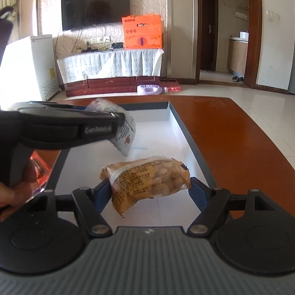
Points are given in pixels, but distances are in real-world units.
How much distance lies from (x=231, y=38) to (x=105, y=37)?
2.532 m

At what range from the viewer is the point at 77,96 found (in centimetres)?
190.2

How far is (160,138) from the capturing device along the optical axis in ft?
0.917

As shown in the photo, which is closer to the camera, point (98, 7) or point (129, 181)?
point (129, 181)

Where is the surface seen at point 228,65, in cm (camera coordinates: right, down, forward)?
(171.7, -170.5, 297.4)

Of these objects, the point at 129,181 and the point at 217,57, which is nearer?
the point at 129,181

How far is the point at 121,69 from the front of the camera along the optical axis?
169.8 cm

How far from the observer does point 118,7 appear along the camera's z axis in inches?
60.16

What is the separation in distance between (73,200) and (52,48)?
2.530 m

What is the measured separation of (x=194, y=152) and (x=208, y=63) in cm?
363.5

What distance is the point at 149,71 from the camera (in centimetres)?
169.8

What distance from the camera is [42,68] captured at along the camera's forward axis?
1618mm

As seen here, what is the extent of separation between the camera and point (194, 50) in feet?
6.154

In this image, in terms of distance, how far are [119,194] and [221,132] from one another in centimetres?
25.7

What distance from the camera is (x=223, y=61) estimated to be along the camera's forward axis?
3.040m

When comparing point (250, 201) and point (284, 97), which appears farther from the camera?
point (284, 97)

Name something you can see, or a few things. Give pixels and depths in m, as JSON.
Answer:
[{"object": "shallow box", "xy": [183, 129], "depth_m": 0.238}, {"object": "yellow-orange snack packet", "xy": [147, 179], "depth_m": 0.113}, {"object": "table", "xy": [249, 145], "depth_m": 0.265}]

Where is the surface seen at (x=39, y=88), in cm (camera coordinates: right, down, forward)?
(-128.8, -68.7, 163.0)
